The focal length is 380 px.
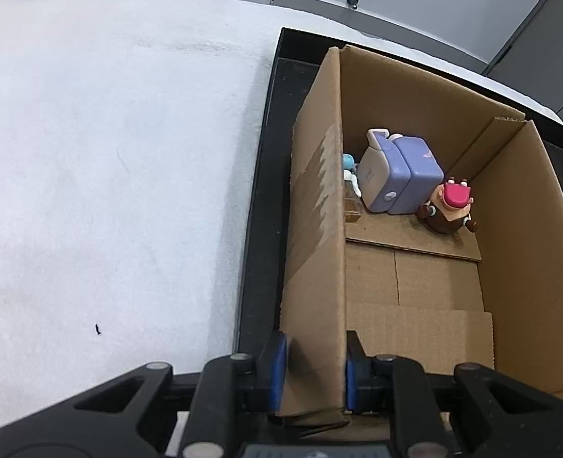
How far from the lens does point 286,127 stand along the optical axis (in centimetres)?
30.1

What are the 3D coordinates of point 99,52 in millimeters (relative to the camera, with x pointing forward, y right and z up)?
(298, -170, 163)

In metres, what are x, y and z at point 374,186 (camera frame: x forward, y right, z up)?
(0.242, 0.060, 0.027)

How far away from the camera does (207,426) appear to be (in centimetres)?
6.6

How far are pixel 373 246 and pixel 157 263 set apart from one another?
0.459 feet

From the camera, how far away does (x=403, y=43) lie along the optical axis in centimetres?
132.5

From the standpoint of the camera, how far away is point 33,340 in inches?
7.05

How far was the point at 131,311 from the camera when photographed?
204 millimetres

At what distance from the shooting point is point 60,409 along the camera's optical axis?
0.066 m

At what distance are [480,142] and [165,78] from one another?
25.7 centimetres

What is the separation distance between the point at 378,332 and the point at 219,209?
0.128m

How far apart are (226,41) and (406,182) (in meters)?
0.229

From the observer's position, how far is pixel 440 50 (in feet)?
4.375

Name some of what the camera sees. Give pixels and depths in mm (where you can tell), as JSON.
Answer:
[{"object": "white cloth", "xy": [63, 163], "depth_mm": 239}, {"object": "purple toy", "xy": [400, 176], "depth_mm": 231}, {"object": "pink hat", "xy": [456, 194], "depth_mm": 239}, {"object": "open cardboard box", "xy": [516, 235], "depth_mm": 227}, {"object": "black tray", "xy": [263, 194]}]

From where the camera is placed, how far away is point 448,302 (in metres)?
0.242

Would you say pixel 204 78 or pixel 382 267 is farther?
pixel 204 78

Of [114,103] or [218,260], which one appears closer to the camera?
[218,260]
